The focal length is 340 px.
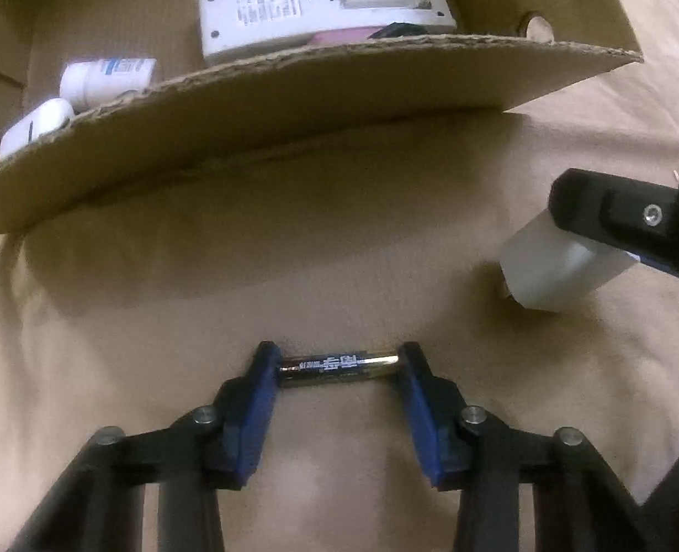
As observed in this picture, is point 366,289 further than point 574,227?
Yes

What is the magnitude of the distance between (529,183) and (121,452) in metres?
0.179

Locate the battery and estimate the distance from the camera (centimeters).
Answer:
[336, 369], 11.2 centimeters

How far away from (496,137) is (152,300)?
16.7 centimetres

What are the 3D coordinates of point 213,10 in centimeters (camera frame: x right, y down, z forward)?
(-5.8, -12.1, 11.3)

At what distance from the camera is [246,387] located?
0.091 metres

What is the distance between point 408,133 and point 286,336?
99mm

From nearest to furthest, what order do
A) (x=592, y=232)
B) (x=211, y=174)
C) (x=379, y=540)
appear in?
(x=592, y=232) → (x=379, y=540) → (x=211, y=174)

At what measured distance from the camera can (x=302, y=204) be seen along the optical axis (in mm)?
129

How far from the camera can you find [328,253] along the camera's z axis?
0.125 meters

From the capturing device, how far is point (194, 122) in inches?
2.90

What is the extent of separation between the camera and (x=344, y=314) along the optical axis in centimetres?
12.1

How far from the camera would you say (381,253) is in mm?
126

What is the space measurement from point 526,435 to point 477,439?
0.050 ft

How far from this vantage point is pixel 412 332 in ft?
0.393

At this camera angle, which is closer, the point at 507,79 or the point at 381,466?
the point at 507,79

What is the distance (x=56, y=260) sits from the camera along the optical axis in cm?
12.1

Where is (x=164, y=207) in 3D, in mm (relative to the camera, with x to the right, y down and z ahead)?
(-74, -28, 128)

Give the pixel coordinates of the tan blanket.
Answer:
[132, 327]
